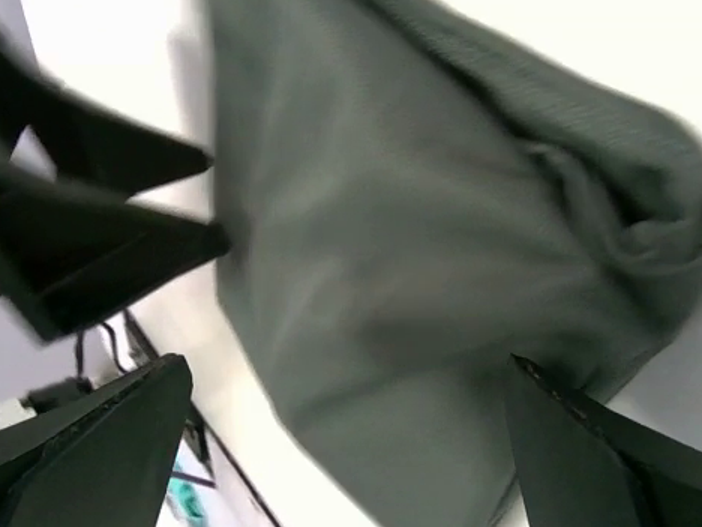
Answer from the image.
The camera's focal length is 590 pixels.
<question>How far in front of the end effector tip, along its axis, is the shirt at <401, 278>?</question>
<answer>Approx. 34 mm.</answer>
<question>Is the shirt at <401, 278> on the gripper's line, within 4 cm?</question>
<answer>Yes</answer>
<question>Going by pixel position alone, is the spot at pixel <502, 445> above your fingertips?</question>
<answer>No.</answer>
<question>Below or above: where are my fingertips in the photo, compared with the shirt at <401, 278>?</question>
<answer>Below.</answer>
